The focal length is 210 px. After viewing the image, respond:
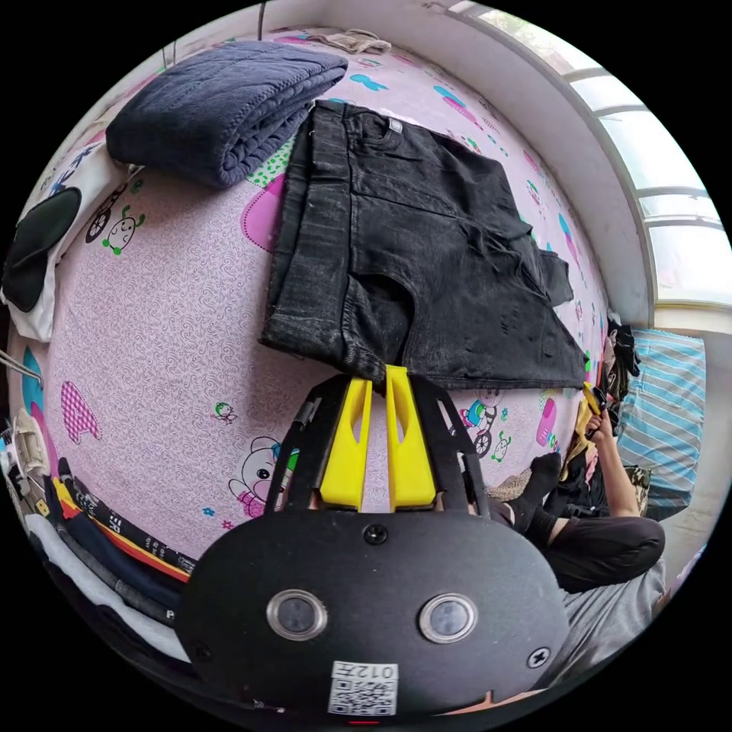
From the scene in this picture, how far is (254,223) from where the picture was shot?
0.585 feet

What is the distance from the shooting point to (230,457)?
7.37 inches

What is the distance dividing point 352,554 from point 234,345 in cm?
20.3

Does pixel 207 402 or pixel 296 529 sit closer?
pixel 296 529

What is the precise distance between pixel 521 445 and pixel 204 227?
66.3 cm

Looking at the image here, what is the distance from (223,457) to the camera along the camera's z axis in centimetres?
18.4

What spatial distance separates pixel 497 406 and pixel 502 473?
17.2 cm

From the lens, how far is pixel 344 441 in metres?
0.08

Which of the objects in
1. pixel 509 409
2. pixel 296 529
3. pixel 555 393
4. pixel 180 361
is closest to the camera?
pixel 296 529

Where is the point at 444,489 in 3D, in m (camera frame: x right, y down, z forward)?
(0.025, 0.039, 0.061)

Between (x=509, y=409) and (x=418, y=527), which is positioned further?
(x=509, y=409)

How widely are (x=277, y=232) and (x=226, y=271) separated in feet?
0.22

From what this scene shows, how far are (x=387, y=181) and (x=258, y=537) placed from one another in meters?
0.35

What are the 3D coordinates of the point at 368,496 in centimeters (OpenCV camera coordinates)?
(0.1, 16.4, 25.1)

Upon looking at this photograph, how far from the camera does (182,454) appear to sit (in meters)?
0.17

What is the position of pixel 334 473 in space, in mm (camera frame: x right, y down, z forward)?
(-11, 35, 68)

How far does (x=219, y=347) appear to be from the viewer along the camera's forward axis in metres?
0.18

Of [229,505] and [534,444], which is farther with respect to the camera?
[534,444]

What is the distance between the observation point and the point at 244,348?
0.619 ft

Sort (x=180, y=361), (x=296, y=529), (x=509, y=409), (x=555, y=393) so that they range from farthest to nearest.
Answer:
1. (x=555, y=393)
2. (x=509, y=409)
3. (x=180, y=361)
4. (x=296, y=529)

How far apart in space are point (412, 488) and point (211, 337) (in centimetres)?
21.2

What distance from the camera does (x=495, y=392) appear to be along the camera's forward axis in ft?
1.08

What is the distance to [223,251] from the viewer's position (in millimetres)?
169
